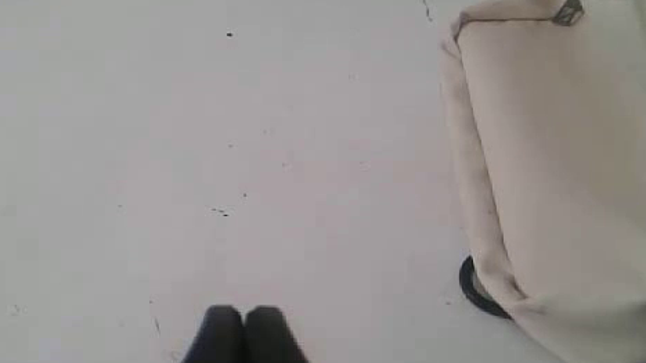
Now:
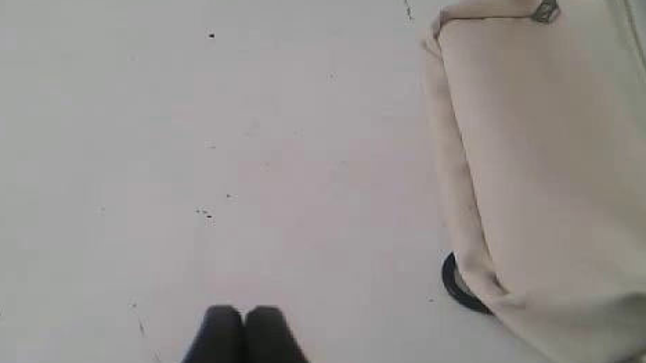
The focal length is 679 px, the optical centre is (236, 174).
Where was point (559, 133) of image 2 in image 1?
[580, 137]
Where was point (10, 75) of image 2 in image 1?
[28, 71]
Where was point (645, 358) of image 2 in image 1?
out of view
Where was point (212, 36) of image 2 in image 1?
[229, 35]
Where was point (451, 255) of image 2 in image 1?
[469, 259]
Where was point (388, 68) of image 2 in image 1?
[406, 69]
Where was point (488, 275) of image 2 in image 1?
[508, 279]
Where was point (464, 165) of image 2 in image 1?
[482, 168]
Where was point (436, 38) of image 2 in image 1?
[456, 39]
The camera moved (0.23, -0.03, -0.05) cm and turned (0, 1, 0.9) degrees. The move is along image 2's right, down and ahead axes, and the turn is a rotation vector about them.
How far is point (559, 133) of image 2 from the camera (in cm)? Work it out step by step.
Same point in image 1: (580, 137)
Lens distortion: small
With the camera's turn undone = (580, 137) rotated by (0, -1, -0.9) degrees = (565, 132)
Parallax in x = 565 − 559 = 6 px, too small to triangulate
Depth ≈ 30.7 cm
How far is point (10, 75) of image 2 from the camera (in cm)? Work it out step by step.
Same point in image 1: (28, 71)
Lens distortion: small
With the camera's turn undone = (28, 71) rotated by (0, -1, -0.9) degrees = (13, 74)
Parallax in x = 13 − 10 = 3 px, too small to triangulate
Depth ≈ 43.3 cm
